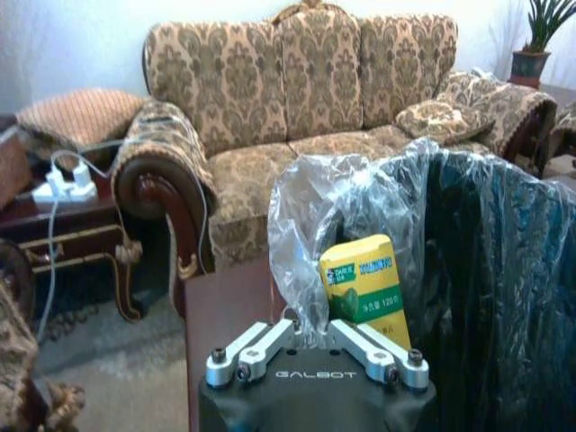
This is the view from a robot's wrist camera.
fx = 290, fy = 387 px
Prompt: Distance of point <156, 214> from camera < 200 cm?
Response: yep

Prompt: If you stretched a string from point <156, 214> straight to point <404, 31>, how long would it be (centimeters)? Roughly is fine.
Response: 170 cm

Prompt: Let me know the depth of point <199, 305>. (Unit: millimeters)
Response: 769 mm

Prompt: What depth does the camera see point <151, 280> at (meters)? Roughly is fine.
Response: 1.58 m

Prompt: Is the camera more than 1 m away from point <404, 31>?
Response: yep

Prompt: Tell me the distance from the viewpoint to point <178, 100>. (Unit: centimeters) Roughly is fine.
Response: 156 cm

